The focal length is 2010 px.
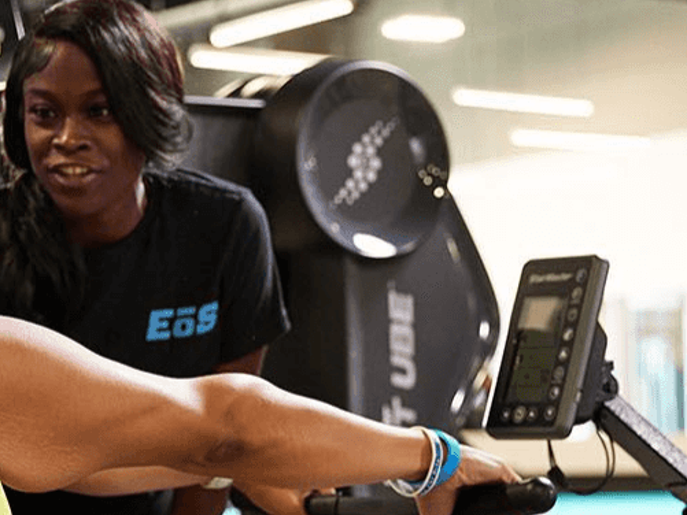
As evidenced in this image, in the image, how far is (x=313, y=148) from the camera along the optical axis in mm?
3307

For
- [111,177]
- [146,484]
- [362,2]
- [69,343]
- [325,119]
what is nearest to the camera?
[69,343]

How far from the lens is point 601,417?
2008mm

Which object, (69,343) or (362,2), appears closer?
(69,343)

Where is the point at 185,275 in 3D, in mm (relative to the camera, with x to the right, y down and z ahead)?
(-210, 25, 2691)

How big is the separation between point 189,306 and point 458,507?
924 millimetres

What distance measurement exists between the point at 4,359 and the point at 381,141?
1.95 metres

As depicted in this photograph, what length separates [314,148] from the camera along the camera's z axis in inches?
130

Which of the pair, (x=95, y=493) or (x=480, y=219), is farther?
(x=480, y=219)

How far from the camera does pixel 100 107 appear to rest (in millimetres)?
2644

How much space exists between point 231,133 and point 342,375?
447 millimetres

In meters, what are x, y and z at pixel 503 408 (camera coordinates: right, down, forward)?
(0.16, 0.15, 1.98)

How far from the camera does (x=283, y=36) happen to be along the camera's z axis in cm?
1019

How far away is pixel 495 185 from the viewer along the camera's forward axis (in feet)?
35.2

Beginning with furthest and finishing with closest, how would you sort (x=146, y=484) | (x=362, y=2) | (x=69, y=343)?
(x=362, y=2)
(x=146, y=484)
(x=69, y=343)

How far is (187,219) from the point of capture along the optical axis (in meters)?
2.74

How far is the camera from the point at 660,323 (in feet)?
35.9

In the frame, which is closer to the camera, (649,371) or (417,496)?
(417,496)

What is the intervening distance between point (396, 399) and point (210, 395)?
72.6 inches

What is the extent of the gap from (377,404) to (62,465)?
1914 millimetres

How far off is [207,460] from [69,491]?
93 centimetres

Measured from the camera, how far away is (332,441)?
5.54ft

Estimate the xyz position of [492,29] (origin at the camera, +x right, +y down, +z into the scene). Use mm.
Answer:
(810, -1236, 10893)
